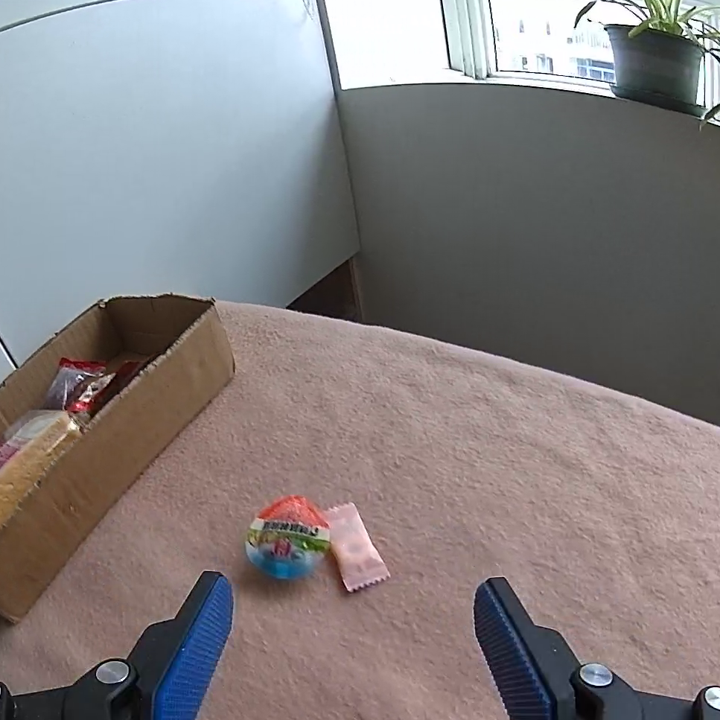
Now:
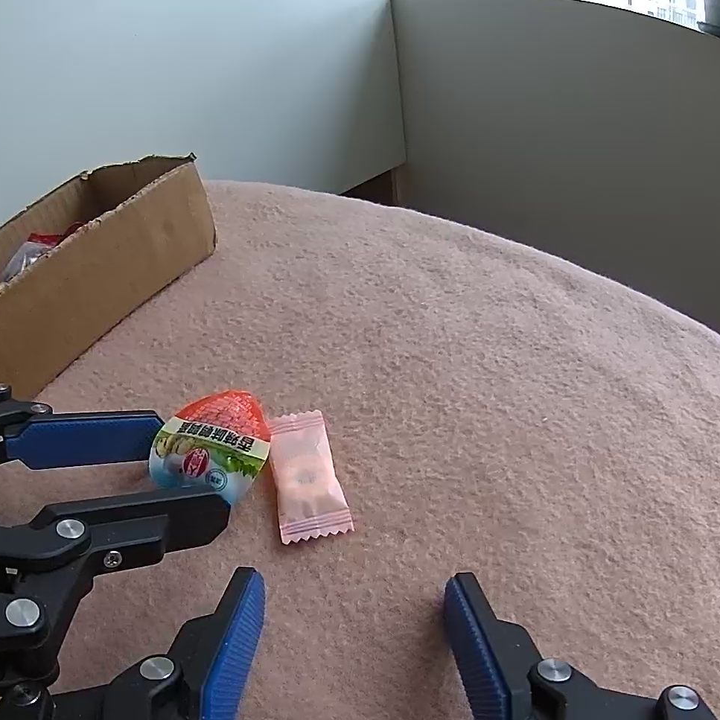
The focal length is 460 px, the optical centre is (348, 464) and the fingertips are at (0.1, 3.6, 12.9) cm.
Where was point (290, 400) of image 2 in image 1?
[329, 498]
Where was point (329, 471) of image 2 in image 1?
[367, 542]
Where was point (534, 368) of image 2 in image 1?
[490, 453]
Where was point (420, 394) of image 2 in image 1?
[416, 483]
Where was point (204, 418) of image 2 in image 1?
[279, 517]
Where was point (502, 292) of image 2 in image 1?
[463, 396]
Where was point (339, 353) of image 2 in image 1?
[356, 460]
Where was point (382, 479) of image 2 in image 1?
[402, 543]
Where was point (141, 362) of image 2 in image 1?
[203, 476]
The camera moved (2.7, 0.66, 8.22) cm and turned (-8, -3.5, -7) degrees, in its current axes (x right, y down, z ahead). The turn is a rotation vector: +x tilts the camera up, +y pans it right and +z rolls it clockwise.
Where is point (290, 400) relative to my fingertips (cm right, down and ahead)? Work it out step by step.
Same point in image 1: (329, 498)
Lens distortion: small
With the camera's turn undone = (329, 498) rotated by (8, 3.5, 7) degrees = (357, 433)
Parallax in x = 357 - 290 = 67 px
Pixels from centre = 357 - 348 = 9 px
Depth = (focal length * move right - pixels from centre * move ahead) / parallax = (460 * 2.7 - 9 * 8.22) / 67 = (1242 - 73.98) / 67 = 1168.02 / 67 = 17.4 cm
Right of the camera = (x - centre x) * depth / focal length = (290 - 348) * 17.4 / 460 = -2.2 cm
Down from the camera = (y - centre y) * depth / focal length = (400 - 464) * 17.4 / 460 = -2.4 cm
Offset = (right, down, depth) - fingertips = (-2.2, -2.4, 17.4) - (0.1, 3.6, 12.9) = (-2.3, -6.0, 4.5) cm
Between the fingers? no
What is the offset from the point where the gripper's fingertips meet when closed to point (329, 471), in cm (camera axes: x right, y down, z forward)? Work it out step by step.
Same point in image 1: (367, 542)
Lens distortion: small
With the camera's turn undone = (367, 542) rotated by (8, 3.5, 7) degrees = (389, 481)
Parallax in x = 389 - 329 = 60 px
Pixels from centre = 389 - 348 = 41 px
Depth = (focal length * move right - pixels from centre * move ahead) / parallax = (460 * 2.7 - 41 * 8.22) / 60 = (1242 - 337.02) / 60 = 904.98 / 60 = 15.1 cm
Right of the camera = (x - centre x) * depth / focal length = (329 - 348) * 15.1 / 460 = -0.6 cm
Down from the camera = (y - centre y) * depth / focal length = (471 - 464) * 15.1 / 460 = 0.2 cm
Offset = (right, down, depth) - fingertips = (-0.6, 0.2, 15.1) - (0.1, 3.6, 12.9) = (-0.7, -3.4, 2.2) cm
Between the fingers? no
